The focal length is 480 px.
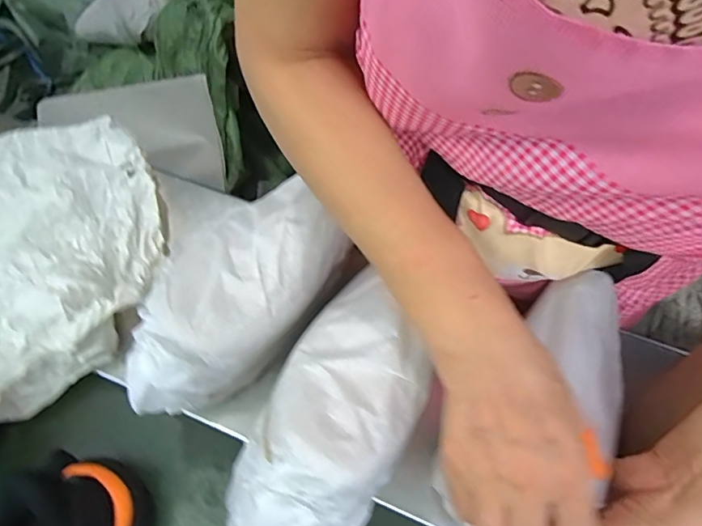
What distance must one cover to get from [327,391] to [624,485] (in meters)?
0.205

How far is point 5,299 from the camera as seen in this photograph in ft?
1.516

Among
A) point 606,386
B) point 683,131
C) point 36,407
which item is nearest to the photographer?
point 683,131

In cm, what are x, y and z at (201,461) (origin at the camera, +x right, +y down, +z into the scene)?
(-14.2, 18.8, 44.7)

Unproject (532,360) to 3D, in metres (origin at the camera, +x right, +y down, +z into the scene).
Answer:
(0.097, 0.052, 0.257)

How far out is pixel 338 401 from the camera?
30.6 cm

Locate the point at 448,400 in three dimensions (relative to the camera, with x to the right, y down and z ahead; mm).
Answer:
(56, 79, 276)

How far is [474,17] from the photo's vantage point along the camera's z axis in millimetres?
155

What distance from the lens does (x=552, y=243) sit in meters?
0.333

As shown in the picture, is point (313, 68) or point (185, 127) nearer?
point (313, 68)

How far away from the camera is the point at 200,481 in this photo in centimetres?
43.7

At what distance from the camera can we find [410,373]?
32.0cm

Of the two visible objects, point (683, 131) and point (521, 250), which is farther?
point (521, 250)

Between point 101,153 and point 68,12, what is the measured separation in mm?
714

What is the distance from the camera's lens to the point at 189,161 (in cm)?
99.6

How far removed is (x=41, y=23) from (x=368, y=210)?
1246mm

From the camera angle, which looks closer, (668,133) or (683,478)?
(668,133)

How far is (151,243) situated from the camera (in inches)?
20.24

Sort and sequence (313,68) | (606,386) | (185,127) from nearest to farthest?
(313,68)
(606,386)
(185,127)

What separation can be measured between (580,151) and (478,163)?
6.3 centimetres

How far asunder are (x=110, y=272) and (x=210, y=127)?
1.896 ft

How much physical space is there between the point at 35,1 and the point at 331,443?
1321 millimetres

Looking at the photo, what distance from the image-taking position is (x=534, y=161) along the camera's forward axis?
227mm
